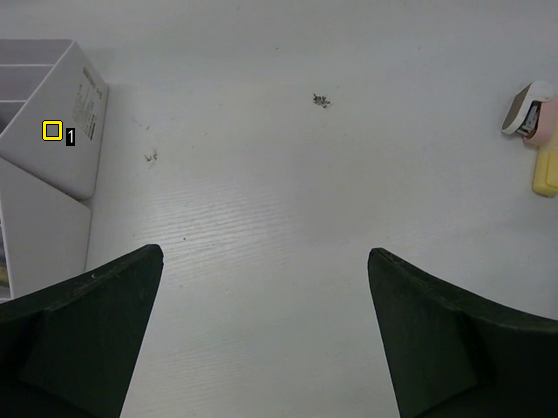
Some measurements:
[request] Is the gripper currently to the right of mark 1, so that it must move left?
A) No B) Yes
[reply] B
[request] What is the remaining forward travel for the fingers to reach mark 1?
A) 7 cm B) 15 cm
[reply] B
